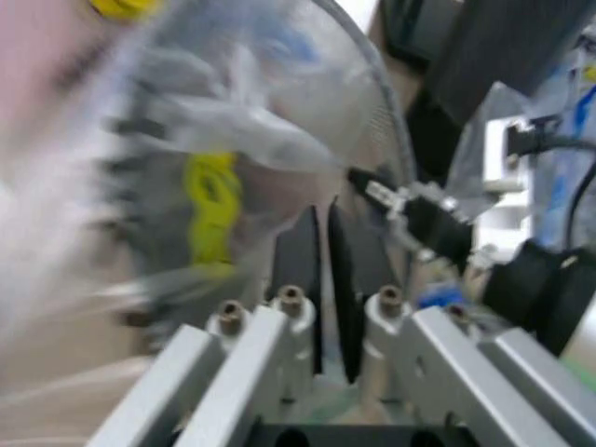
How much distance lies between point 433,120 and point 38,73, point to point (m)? 0.767 m
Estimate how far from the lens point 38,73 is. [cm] 28.4 cm
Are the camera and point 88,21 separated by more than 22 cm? Yes
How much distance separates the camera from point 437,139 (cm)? 75.6 cm
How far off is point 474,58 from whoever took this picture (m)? 0.652 m
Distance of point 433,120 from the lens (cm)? 76.1 cm
